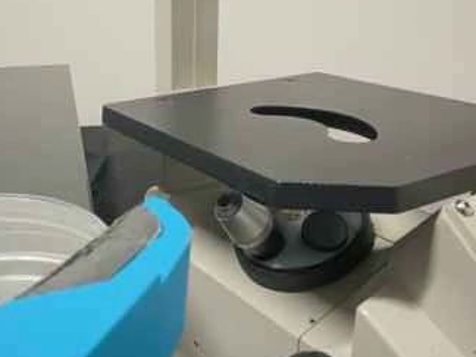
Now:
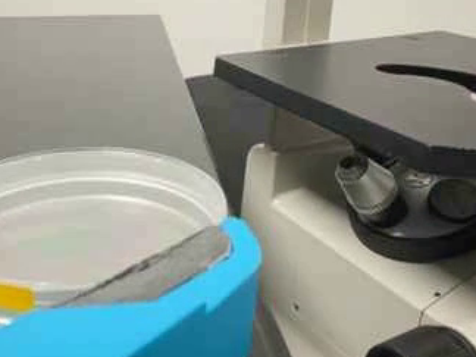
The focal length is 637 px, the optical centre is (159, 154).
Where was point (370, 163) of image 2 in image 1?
[246, 200]
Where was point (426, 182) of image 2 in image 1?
[301, 215]
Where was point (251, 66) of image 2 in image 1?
[135, 114]
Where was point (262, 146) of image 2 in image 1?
[156, 188]
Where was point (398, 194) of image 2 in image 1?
[274, 228]
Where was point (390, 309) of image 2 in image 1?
[272, 338]
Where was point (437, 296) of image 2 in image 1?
[312, 322]
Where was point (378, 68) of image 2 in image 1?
[252, 110]
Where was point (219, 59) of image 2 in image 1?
[106, 107]
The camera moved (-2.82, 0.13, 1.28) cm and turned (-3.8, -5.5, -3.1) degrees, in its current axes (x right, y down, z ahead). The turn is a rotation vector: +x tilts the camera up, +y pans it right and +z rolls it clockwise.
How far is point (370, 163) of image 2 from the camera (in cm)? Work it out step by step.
In image 1: (246, 200)
Lens distortion: small
Without the rotation = (246, 200) rotated by (3.8, 5.5, 3.1) degrees = (307, 164)
Parallax in x = 307 - 370 = -63 px
Pixels from centre = 307 - 159 = 148 px
Depth = (focal length · move right - pixels from centre · move ahead) / parallax = (637 · (-2.82) - 148 · 1.28) / (-63) = (-1796.34 - 189.44) / (-63) = -1985.78 / (-63) = 31.5 cm
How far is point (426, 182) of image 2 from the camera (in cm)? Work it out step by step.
In image 1: (301, 215)
Lens distortion: small
Without the rotation = (301, 215) rotated by (3.8, 5.5, 3.1) degrees = (363, 183)
Parallax in x = 363 - 426 = -63 px
Pixels from centre = 363 - 159 = 204 px
Depth = (focal length · move right - pixels from centre · move ahead) / parallax = (637 · (-2.82) - 204 · 1.28) / (-63) = (-1796.34 - 261.12) / (-63) = -2057.46 / (-63) = 32.7 cm
